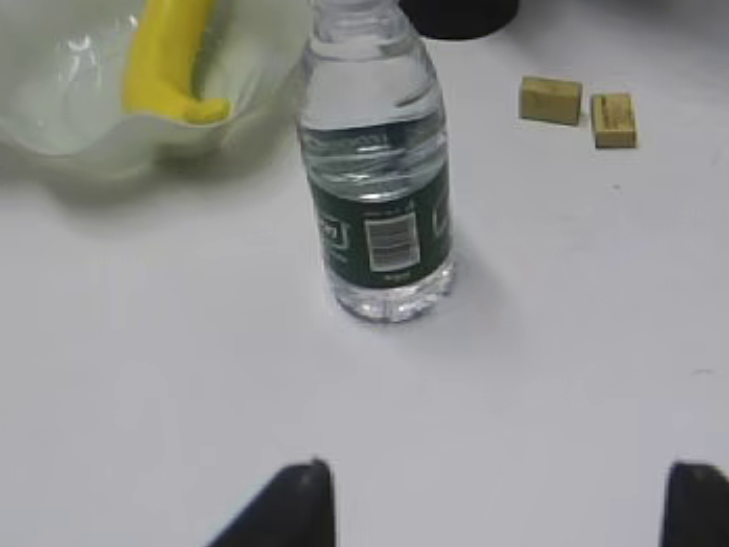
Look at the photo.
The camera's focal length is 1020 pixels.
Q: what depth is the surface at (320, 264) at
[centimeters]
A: roughly 49.2cm
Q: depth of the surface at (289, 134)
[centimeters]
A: roughly 56.0cm
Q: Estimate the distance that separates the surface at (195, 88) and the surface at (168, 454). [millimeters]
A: roughly 241mm
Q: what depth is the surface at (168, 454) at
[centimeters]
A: roughly 42.9cm
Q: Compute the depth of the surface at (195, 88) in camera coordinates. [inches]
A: roughly 23.3in
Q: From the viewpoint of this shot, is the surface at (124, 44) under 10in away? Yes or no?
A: no
